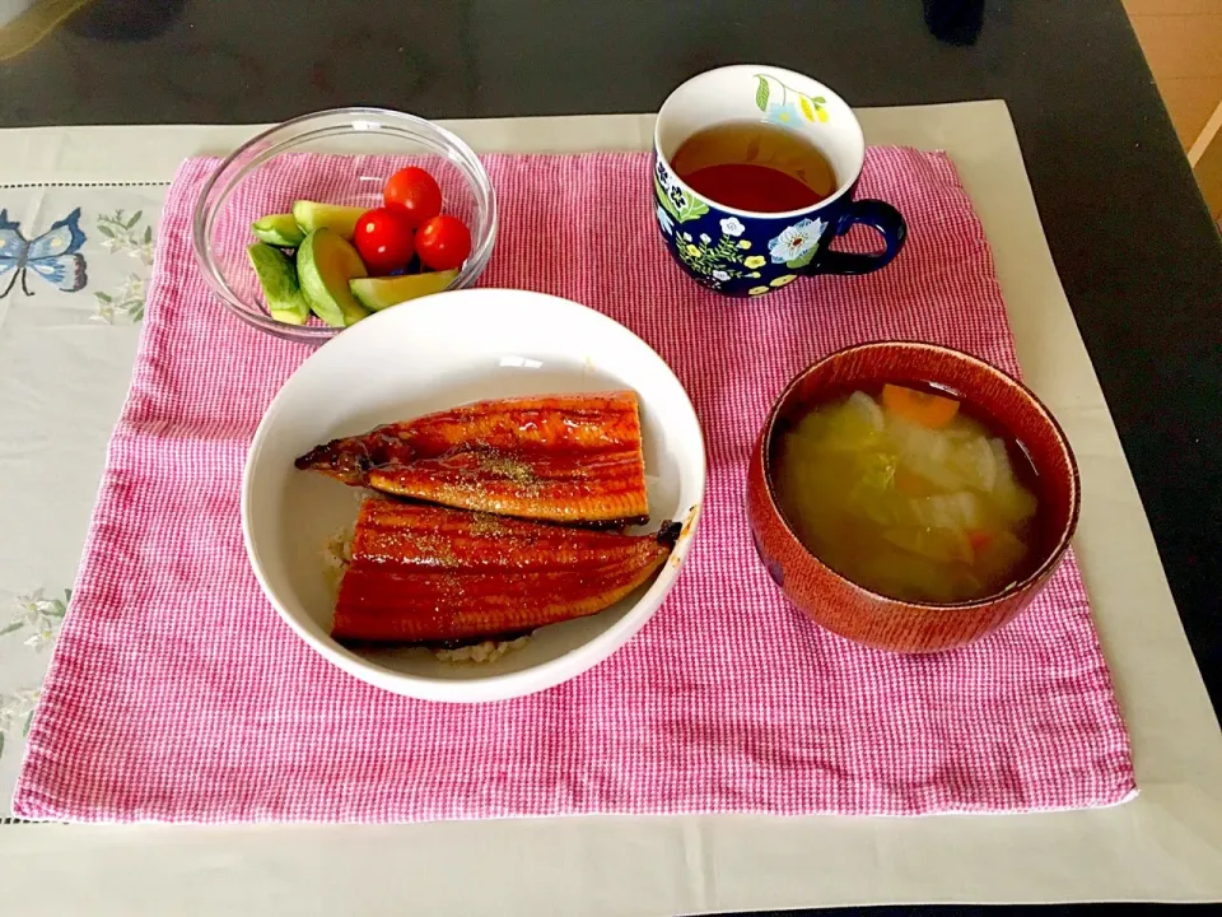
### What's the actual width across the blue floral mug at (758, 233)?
3.7 inches

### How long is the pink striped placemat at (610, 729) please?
14.5 inches

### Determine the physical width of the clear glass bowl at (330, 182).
5.4 inches

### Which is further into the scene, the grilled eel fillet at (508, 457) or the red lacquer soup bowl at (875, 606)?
The grilled eel fillet

